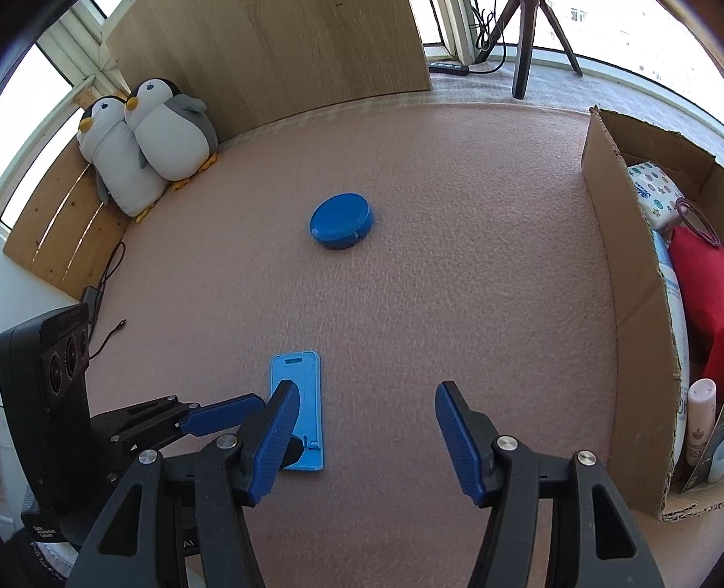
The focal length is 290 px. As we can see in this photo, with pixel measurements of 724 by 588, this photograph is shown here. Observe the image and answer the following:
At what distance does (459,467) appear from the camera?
75 mm

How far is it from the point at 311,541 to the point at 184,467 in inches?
4.91

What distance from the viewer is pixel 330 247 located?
0.216m

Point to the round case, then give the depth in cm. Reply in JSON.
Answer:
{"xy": [342, 219], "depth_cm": 21.3}

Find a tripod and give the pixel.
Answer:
(527, 47)

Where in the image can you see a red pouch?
(702, 288)

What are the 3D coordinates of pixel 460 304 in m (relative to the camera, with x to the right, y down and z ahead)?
(0.060, 0.006, 0.167)

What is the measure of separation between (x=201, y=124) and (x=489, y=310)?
488 millimetres

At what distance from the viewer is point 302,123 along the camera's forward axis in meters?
0.352

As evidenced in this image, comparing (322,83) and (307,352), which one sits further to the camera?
(322,83)

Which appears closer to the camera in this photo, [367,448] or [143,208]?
[367,448]

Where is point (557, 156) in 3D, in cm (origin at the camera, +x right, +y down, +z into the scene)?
(17.4, -12.8, 19.2)

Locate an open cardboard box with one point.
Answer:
(628, 288)

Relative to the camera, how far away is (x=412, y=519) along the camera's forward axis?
4.72 inches

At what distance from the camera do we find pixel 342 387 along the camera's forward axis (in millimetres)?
169

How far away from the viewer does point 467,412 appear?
87 millimetres

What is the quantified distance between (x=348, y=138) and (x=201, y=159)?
275mm

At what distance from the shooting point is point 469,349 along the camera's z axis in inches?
6.06

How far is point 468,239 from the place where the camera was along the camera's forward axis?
18.5cm

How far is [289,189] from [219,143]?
0.318m

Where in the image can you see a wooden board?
(272, 52)

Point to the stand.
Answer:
(298, 385)
